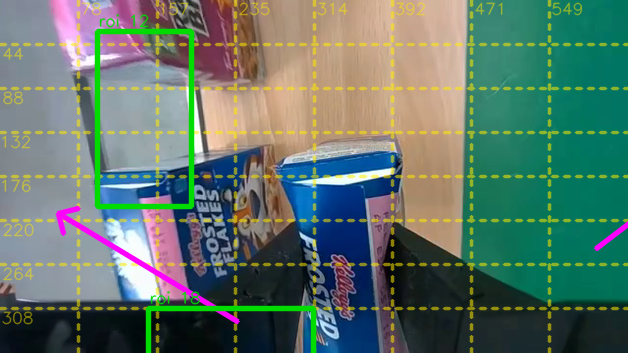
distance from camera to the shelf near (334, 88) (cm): 22.6
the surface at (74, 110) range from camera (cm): 135.2
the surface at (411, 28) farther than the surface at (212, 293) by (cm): 14.6
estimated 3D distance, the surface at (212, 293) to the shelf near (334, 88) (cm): 18.9
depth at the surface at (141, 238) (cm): 13.7
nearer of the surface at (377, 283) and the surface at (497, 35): surface at (377, 283)
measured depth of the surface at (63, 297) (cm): 162.7
